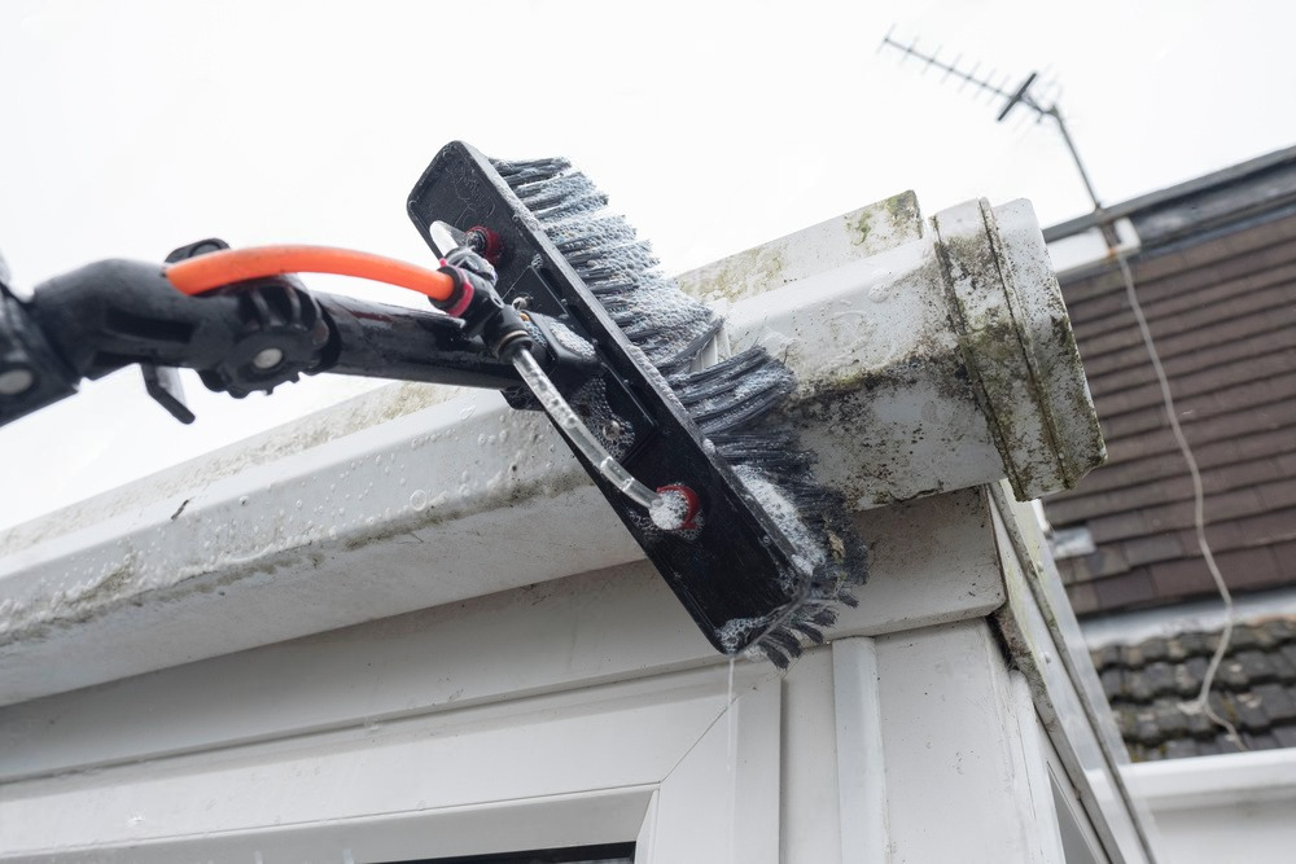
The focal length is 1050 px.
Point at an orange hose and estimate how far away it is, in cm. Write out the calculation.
Location: (302, 262)
Edge pixels: (165, 267), (452, 280)
Size in the image = sqrt((452 - 165)^2 + (280 - 267)^2) = 287 px
Real size ≈ 12.5 cm
Depth = focal length * real size / size in the image = 1050 * 12.5 / 287 = 45.7 cm
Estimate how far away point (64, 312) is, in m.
0.419
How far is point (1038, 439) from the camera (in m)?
0.632
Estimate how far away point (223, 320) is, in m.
0.454
